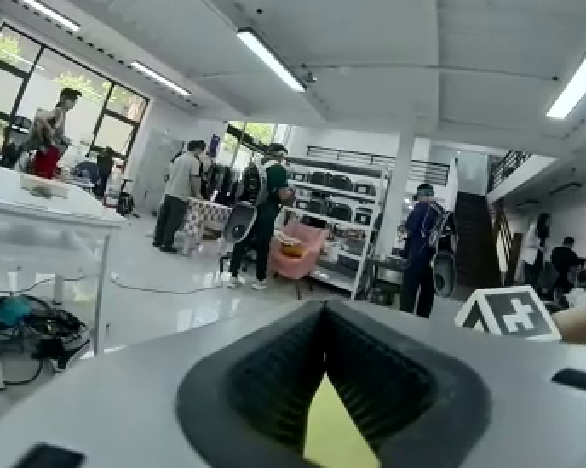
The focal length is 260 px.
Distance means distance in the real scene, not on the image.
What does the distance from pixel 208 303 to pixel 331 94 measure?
3079 millimetres

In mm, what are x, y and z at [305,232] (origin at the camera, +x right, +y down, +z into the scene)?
(166, -19, 3405)

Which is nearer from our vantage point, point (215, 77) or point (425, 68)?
point (425, 68)

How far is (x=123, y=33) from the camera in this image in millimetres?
2399

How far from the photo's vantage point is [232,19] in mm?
1892

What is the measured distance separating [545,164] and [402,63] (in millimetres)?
3065

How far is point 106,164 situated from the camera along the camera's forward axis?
355.9 cm

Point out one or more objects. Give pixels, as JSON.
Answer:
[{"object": "white table", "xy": [31, 211]}]

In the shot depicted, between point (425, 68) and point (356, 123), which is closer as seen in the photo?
point (425, 68)

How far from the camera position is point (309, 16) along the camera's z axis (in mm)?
1802

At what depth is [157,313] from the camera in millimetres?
1815

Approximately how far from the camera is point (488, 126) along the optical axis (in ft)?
9.076

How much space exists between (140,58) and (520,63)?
16.416ft

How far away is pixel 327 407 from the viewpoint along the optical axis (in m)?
0.422

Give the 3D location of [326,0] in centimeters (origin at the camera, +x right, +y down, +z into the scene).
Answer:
(24.2, -191.9, 156.0)

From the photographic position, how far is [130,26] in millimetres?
2414

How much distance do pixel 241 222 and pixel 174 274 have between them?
2.919ft

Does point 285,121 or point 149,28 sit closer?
point 149,28
